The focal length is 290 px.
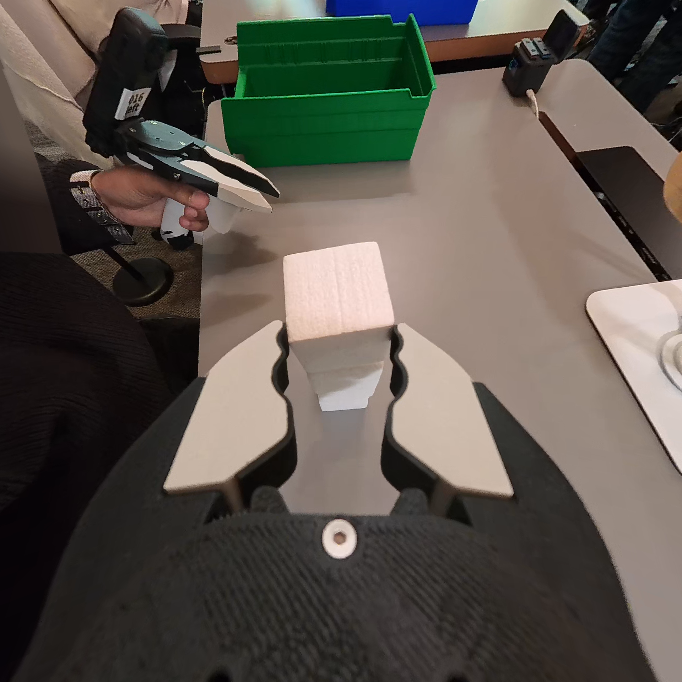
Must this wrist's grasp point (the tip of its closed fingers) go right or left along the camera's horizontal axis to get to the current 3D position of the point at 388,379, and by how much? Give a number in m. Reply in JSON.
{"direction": "right", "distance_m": 0.053}

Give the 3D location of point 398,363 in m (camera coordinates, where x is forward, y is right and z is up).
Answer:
(0.102, 0.020, -0.008)

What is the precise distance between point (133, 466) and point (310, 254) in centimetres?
11.1

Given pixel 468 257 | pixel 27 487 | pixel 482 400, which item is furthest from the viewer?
pixel 468 257

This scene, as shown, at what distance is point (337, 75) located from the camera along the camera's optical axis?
50.9 centimetres

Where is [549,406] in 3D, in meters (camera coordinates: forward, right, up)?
(0.305, 0.222, -0.070)

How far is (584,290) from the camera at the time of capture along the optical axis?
0.36 m

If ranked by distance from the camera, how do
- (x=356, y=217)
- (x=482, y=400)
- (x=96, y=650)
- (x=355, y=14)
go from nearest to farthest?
1. (x=96, y=650)
2. (x=482, y=400)
3. (x=356, y=217)
4. (x=355, y=14)

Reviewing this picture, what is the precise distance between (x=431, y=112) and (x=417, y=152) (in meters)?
0.12

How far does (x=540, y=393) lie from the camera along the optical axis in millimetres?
310

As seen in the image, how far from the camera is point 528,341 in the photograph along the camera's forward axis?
335mm

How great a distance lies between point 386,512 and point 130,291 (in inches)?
52.86

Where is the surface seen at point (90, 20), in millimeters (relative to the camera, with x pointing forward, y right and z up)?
(680, -595, 762)

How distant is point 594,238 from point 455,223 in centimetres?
18.6

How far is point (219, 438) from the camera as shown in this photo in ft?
0.24

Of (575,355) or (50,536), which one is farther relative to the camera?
(575,355)

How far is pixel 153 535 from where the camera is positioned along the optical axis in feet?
0.18

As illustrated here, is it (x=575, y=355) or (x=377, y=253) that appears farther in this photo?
(x=575, y=355)

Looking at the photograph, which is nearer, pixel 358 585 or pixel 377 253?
pixel 358 585

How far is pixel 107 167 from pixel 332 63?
2.281 feet

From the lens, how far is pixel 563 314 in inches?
13.72

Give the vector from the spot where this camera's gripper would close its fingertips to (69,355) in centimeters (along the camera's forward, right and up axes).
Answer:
(11.8, -25.0, -2.0)

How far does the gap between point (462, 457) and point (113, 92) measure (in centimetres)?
38.4

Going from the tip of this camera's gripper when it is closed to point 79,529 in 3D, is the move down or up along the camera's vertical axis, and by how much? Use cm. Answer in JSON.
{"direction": "down", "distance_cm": 4.3}

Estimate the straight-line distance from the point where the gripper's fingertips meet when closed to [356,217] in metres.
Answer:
0.33

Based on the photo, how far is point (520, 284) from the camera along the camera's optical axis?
367mm

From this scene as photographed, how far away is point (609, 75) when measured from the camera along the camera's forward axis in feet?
4.47
